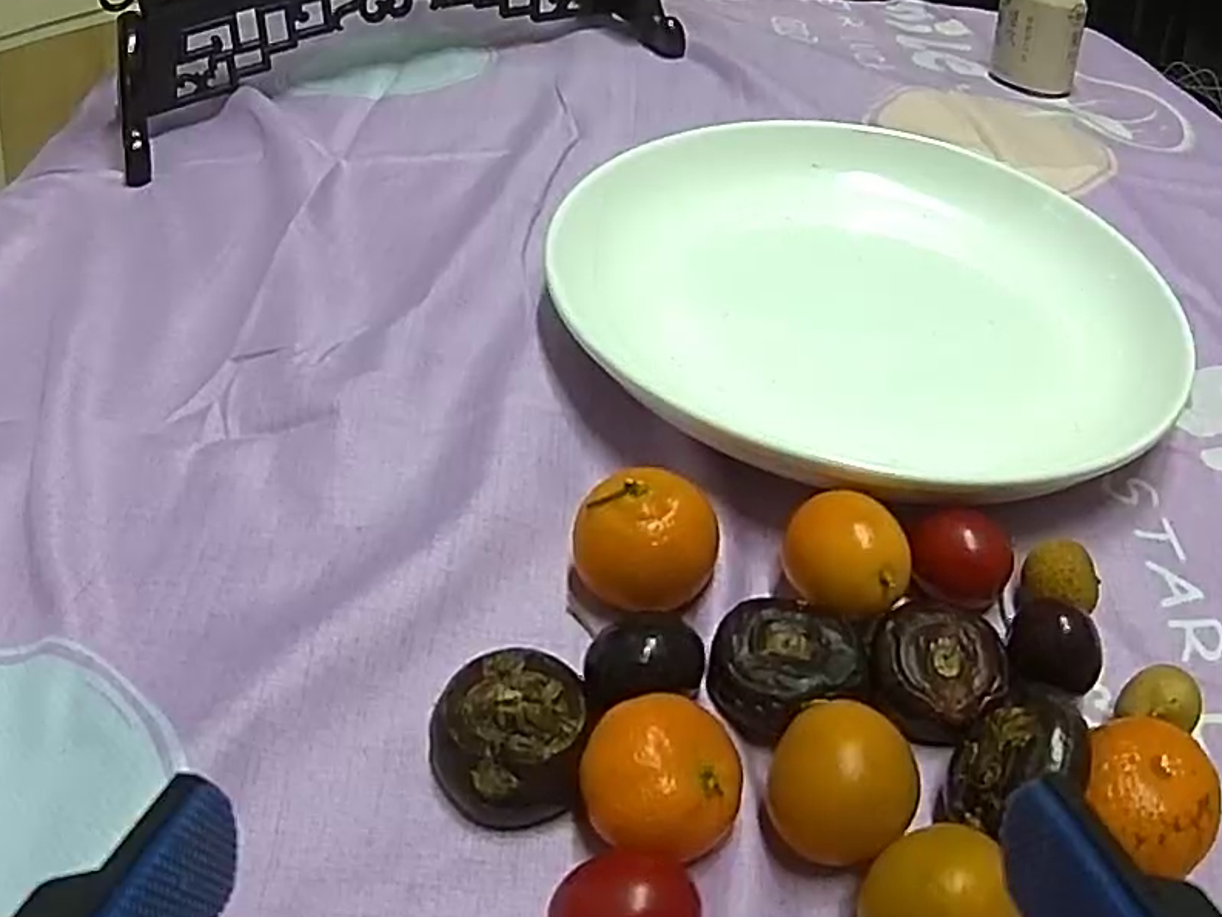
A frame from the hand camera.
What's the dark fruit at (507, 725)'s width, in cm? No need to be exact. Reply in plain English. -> A grasp on the dark fruit at (507, 725) requires a jaw opening of about 4 cm.
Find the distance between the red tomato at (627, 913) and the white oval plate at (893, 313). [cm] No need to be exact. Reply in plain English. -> The straight-line distance between the red tomato at (627, 913) and the white oval plate at (893, 313) is 27 cm.
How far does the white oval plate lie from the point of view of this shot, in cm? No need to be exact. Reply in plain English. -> The estimated depth of the white oval plate from the camera is 36 cm.
